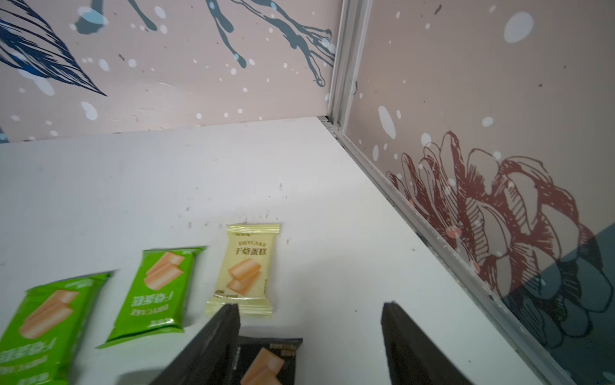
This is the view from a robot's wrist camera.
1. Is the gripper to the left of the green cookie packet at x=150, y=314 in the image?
no
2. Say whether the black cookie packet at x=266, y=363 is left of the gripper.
yes
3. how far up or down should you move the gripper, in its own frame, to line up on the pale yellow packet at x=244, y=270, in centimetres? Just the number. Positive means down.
6.1
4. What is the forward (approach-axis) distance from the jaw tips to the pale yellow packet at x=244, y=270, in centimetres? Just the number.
8.3
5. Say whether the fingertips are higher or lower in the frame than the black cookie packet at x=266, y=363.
higher
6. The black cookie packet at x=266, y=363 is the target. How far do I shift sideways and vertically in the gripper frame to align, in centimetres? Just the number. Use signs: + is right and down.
[-3.0, 8.4]
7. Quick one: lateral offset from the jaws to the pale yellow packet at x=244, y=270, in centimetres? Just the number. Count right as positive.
-5.9
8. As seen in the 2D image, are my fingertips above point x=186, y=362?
yes
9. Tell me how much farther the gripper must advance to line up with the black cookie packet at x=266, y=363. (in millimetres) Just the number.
24
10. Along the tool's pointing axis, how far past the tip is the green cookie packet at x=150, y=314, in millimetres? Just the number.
43
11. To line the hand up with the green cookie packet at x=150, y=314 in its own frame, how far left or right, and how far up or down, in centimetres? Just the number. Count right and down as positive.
[-12.0, 6.4]
